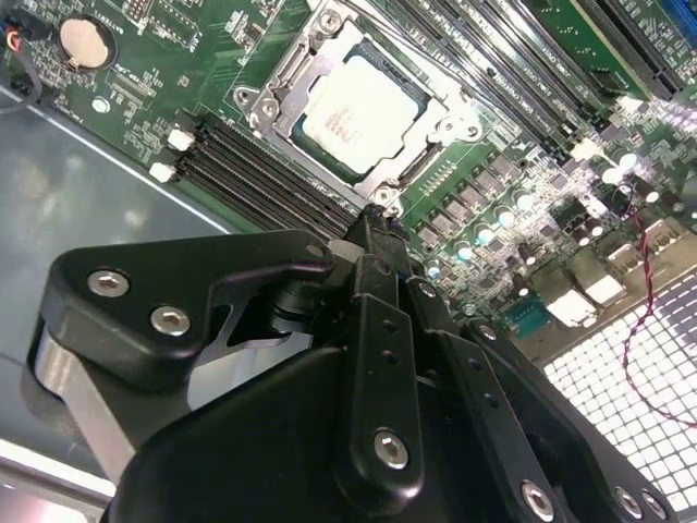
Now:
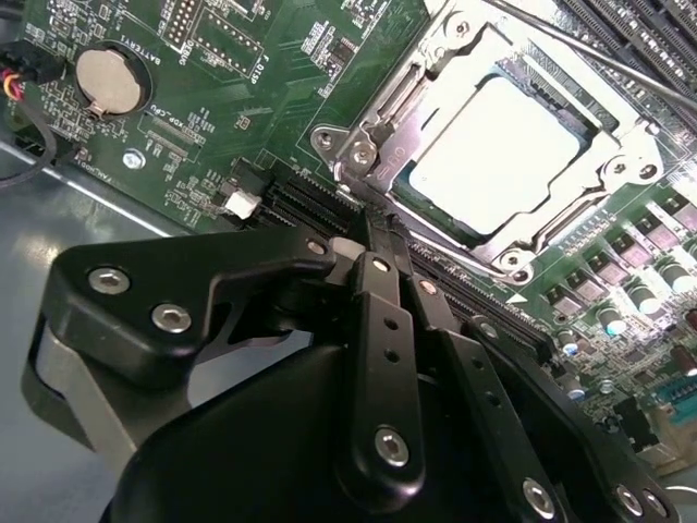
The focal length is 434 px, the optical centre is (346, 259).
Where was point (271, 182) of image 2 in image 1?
[202, 124]
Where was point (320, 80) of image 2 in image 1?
[239, 52]
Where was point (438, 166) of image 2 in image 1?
[322, 118]
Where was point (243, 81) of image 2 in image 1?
[183, 50]
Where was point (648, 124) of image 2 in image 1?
[467, 96]
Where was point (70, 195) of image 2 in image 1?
[50, 129]
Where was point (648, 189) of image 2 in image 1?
[475, 145]
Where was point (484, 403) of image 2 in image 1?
on the gripper
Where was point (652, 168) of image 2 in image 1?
[475, 129]
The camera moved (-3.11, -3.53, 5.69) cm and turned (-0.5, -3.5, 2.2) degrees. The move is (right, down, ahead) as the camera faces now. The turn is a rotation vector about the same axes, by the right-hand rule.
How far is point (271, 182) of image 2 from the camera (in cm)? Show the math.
In image 1: (202, 124)
Lens distortion: small
Without the rotation = (202, 124) rotated by (0.5, 3.5, -2.2) degrees = (226, 127)
Shift in y = 127 - 182 = -55 px
Pixels from centre = 127 - 259 = -132 px
Depth = (focal length * move down - pixels from centre * move ahead) / shift = (434 * (-3.53) - (-132) * 5.69) / (-55) = (-1532.02 - (-751.08)) / (-55) = -780.94 / (-55) = 14.2 cm
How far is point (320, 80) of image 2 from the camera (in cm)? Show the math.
In image 1: (239, 52)
Lens distortion: small
Without the rotation = (239, 52) rotated by (0.5, 3.5, -2.2) degrees = (259, 54)
Shift in x = 259 - 320 = -61 px
Pixels from centre = 259 - 346 = -87 px
Depth = (focal length * move right - pixels from centre * move ahead) / shift = (434 * (-3.11) - (-87) * 5.69) / (-61) = (-1349.74 - (-495.03)) / (-61) = -854.71 / (-61) = 14.0 cm
